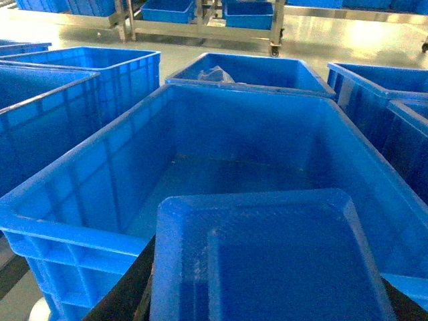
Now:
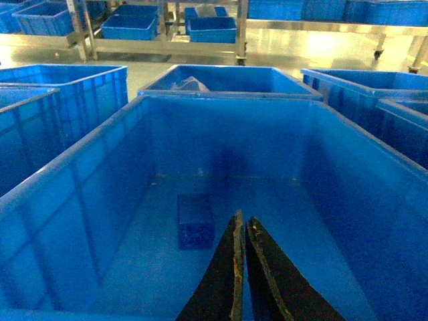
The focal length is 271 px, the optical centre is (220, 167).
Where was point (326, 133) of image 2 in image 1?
[329, 129]
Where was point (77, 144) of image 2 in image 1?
[111, 124]
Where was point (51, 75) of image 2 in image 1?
[93, 58]
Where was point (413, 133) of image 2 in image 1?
[413, 136]
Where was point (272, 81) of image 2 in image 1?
[296, 75]
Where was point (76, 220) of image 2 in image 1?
[106, 183]
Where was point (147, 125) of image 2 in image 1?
[171, 110]
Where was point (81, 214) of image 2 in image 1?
[110, 179]
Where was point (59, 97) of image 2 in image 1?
[99, 80]
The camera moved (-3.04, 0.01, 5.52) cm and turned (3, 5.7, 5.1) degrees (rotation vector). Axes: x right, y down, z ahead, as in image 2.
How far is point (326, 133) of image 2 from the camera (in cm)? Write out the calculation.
Same point in image 1: (329, 129)
Lens distortion: small
With the camera's turn undone = (329, 129) rotated by (-3, -5.7, -5.1) degrees = (295, 136)
Parallax in x = 295 - 326 = -31 px
Pixels from centre = 295 - 220 = 75 px
Depth = (focal length * move right - pixels from centre * move ahead) / parallax = (271 * (-3.04) - 75 * 5.52) / (-31) = (-823.84 - 414) / (-31) = -1237.84 / (-31) = 39.9 cm
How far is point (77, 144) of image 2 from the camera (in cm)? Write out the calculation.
Same point in image 1: (111, 124)
Lens distortion: small
With the camera's turn undone = (111, 124) rotated by (-3, -5.7, -5.1) degrees = (76, 148)
Parallax in y = 148 - 144 = 4 px, too small to triangulate
Estimated depth ≈ 25.9 cm
